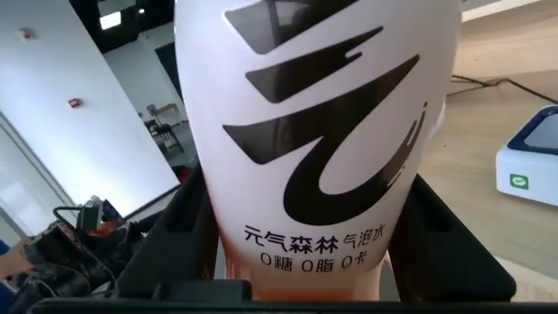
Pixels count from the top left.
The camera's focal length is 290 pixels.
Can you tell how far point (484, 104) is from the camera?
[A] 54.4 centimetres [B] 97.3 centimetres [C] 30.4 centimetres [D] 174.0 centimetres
A
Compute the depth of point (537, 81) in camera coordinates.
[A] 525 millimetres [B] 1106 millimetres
A
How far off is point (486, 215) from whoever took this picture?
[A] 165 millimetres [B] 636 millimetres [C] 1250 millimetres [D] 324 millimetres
D
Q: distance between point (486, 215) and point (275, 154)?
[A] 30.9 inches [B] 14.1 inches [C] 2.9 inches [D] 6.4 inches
B
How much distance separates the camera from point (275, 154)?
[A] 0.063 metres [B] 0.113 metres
A
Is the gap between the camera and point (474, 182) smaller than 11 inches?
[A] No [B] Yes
A
